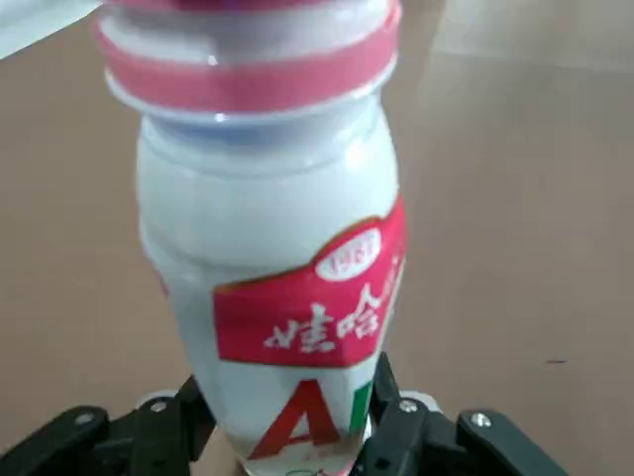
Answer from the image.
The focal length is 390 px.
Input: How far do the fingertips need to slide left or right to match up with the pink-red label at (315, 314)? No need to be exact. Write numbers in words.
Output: right nine millimetres
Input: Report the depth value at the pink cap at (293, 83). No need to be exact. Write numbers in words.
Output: forty-eight millimetres
